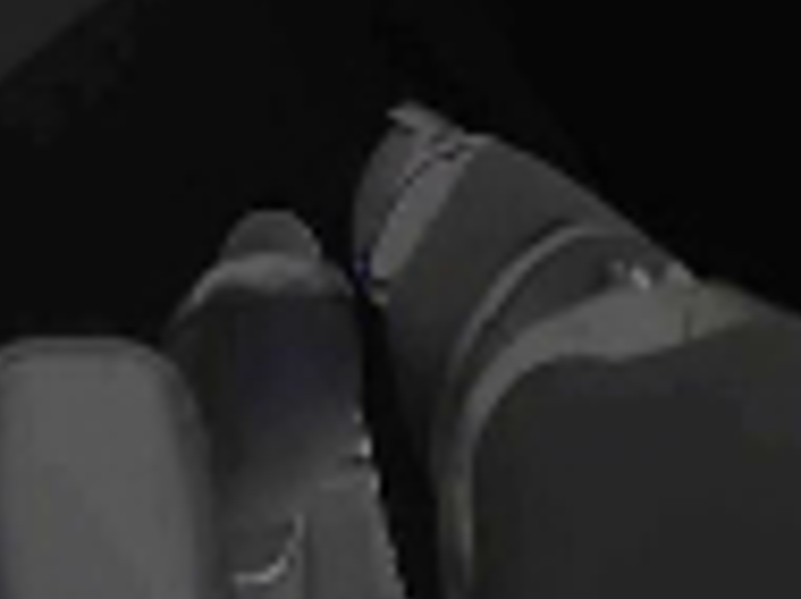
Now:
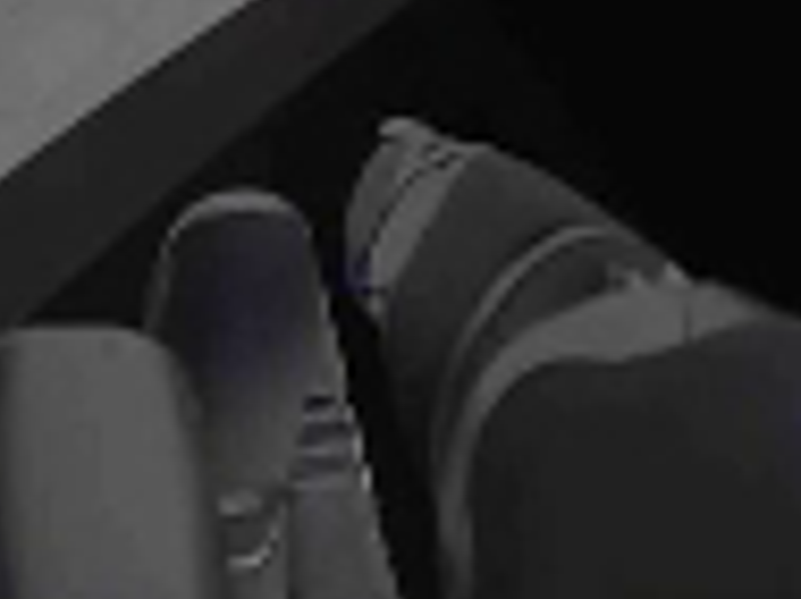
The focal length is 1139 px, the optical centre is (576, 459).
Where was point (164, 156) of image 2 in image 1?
[38, 1]
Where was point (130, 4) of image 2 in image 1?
out of view
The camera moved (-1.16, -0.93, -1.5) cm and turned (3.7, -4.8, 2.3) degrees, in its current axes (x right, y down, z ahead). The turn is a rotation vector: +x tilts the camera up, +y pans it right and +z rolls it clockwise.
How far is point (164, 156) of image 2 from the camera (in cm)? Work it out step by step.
Same point in image 1: (38, 1)
Lens distortion: too large to triangulate
Depth by eye ≈ 40.0 cm
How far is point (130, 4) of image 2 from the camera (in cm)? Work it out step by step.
Same point in image 1: out of view, so can't triangulate
Depth by eye ≈ 27.6 cm
